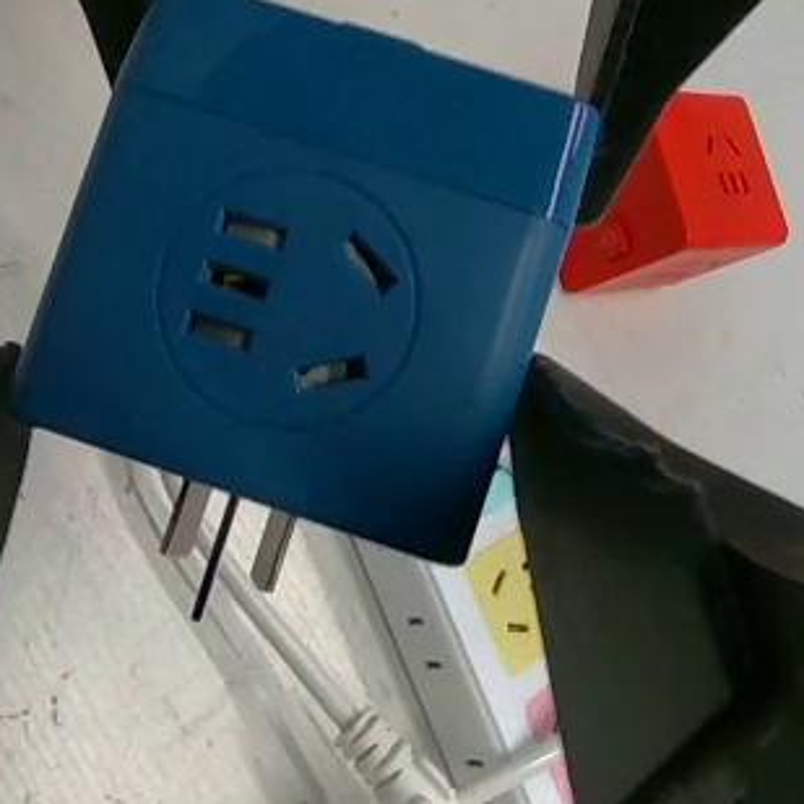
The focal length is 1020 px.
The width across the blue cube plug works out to 5.7 cm.
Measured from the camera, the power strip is 27.8 cm away.
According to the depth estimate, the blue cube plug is 12.0 cm from the camera.
